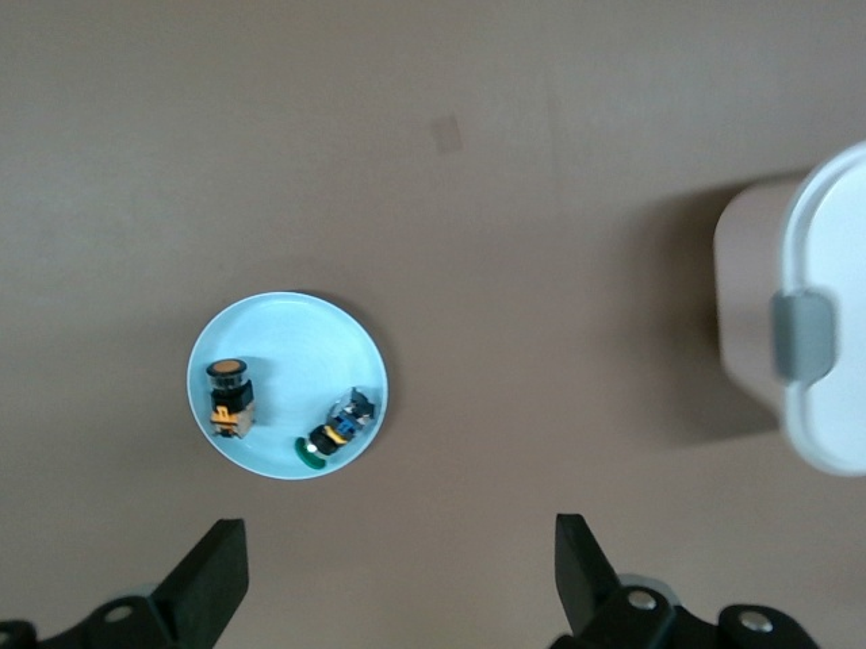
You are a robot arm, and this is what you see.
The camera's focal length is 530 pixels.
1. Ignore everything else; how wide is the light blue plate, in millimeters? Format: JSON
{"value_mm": 187}
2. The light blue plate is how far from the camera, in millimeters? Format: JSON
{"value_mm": 499}
